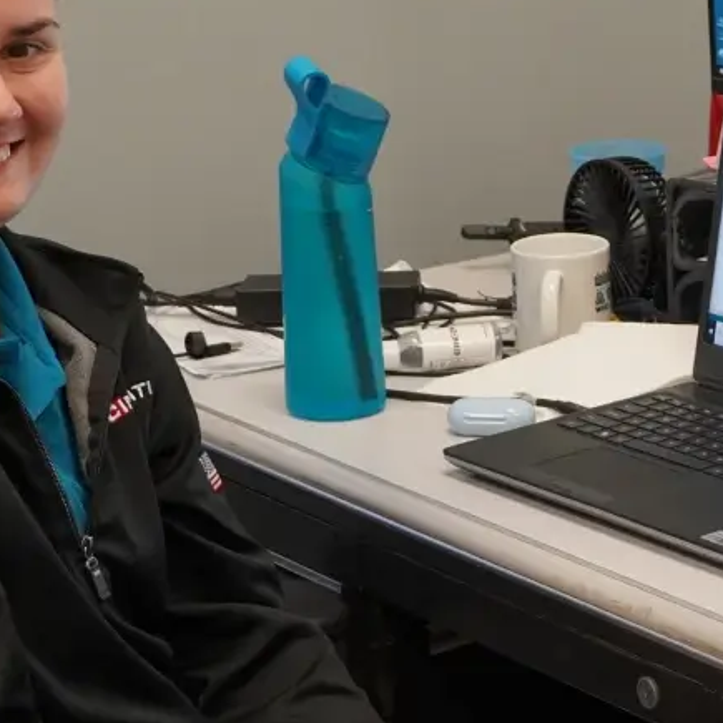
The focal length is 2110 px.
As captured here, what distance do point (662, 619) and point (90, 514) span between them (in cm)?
39

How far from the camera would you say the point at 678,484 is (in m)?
1.56

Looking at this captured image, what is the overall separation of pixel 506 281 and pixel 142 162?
403 mm

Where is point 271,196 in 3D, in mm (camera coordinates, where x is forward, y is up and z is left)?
(2295, 179, 98)

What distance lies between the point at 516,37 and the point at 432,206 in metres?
0.22

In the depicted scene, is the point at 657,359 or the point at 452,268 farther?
the point at 452,268

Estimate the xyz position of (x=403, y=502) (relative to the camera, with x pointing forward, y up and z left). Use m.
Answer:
(1.62, -0.11, -0.03)

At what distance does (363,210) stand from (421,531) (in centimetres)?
31

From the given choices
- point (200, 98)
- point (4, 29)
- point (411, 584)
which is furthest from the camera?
point (200, 98)

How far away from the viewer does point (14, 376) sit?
4.71 feet

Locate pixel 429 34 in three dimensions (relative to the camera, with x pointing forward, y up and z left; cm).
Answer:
(237, 37, -8)

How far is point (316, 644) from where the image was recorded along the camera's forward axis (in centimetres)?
158

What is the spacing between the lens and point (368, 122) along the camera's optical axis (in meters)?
1.75

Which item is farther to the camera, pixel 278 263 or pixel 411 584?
pixel 278 263

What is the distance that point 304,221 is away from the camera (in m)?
1.75

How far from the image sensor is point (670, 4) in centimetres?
257

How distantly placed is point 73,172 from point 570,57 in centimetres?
66

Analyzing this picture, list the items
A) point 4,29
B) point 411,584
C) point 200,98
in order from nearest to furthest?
point 4,29 < point 411,584 < point 200,98

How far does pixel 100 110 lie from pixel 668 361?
67cm

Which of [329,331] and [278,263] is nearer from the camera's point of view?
[329,331]

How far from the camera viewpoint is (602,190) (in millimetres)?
2090

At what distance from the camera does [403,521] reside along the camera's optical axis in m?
1.61

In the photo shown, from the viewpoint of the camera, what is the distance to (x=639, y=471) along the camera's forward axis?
1596 mm
